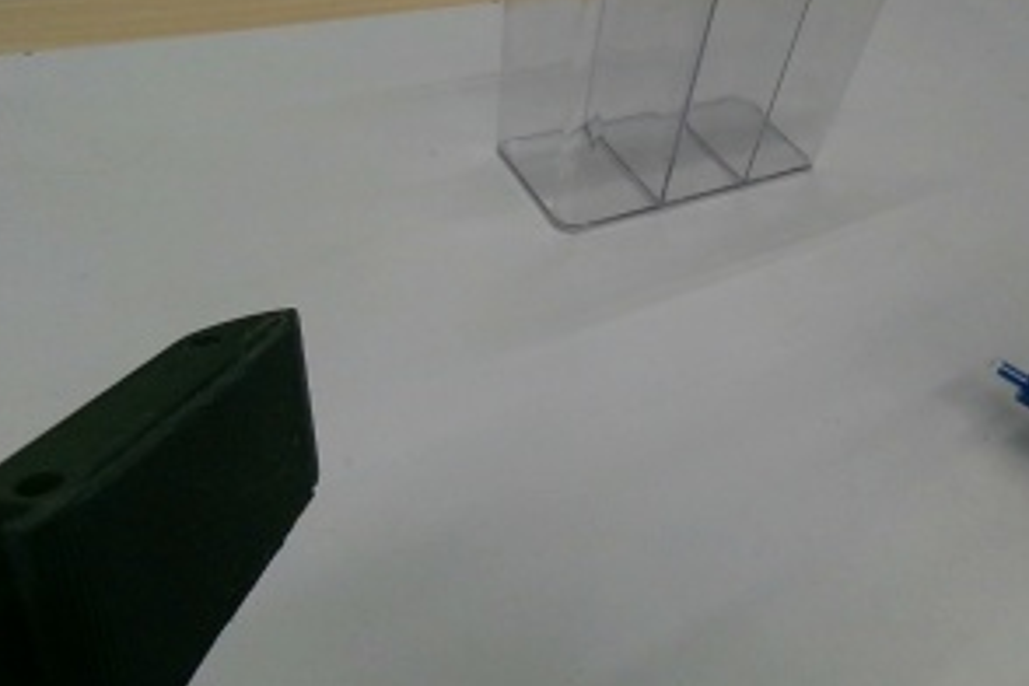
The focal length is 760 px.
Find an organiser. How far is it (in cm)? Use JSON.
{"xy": [673, 68], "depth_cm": 24.4}
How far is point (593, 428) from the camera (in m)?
0.220
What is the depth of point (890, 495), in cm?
22.2
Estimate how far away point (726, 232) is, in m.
0.292
